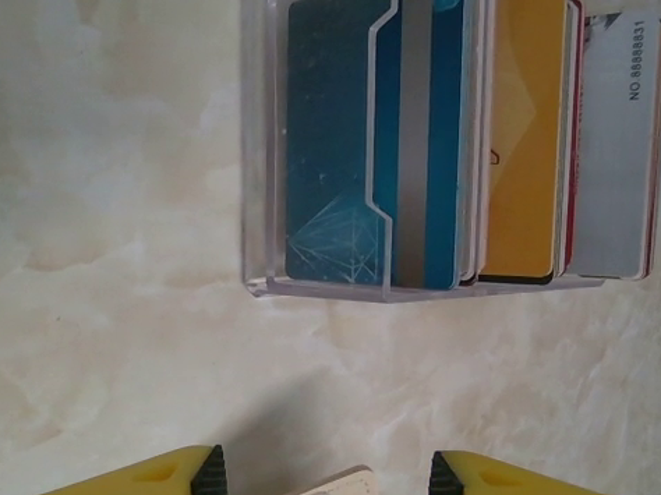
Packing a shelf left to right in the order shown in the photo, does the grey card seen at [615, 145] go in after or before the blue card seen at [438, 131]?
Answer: after
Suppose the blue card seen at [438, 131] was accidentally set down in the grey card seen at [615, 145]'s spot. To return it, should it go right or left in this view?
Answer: left
